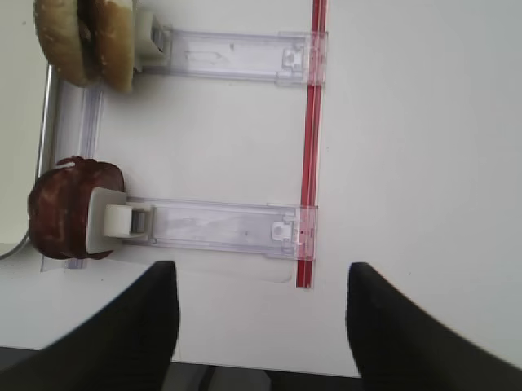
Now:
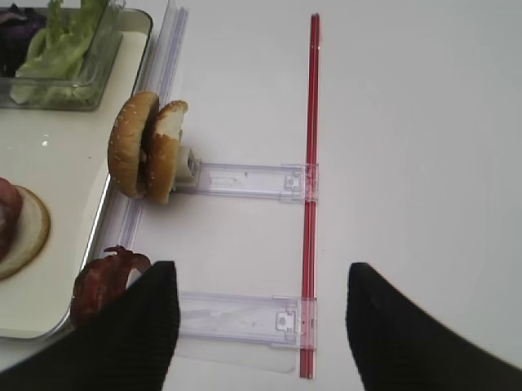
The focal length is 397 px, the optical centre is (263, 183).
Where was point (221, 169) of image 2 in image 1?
[199, 39]
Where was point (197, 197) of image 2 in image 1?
[171, 79]
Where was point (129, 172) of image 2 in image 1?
[70, 57]
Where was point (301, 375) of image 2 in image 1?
[298, 285]
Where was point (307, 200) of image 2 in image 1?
[311, 84]
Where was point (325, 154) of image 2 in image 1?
[336, 16]
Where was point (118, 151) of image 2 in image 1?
[48, 29]
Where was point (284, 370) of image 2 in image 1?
[279, 279]
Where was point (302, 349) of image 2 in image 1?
[299, 260]
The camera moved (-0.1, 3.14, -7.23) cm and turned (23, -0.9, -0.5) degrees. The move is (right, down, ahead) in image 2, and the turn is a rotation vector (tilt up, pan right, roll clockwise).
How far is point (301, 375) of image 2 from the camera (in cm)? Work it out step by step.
Match in image 1: (298, 285)
Lens distortion: small
With the camera's turn undone = (298, 285) rotated by (-23, 0.9, 0.5) degrees = (311, 487)
Disparity in y = 487 - 375 = 112 px
Pixels from centre = 487 - 183 = 304 px
Depth = (focal length · move down - pixels from centre · move ahead) / disparity = (397 · 3.14 - 304 · (-7.23)) / 112 = (1246.58 - (-2197.92)) / 112 = 3444.5 / 112 = 30.8 cm
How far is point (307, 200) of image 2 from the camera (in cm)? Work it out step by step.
Match in image 1: (311, 84)
Lens distortion: small
With the camera's turn undone = (311, 84) rotated by (-23, 0.9, 0.5) degrees = (317, 246)
Disparity in y = 246 - 200 = 46 px
Pixels from centre = 246 - 183 = 63 px
Depth = (focal length · move down - pixels from centre · move ahead) / disparity = (397 · 3.14 - 63 · (-7.23)) / 46 = (1246.58 - (-455.49)) / 46 = 1702.07 / 46 = 37.0 cm
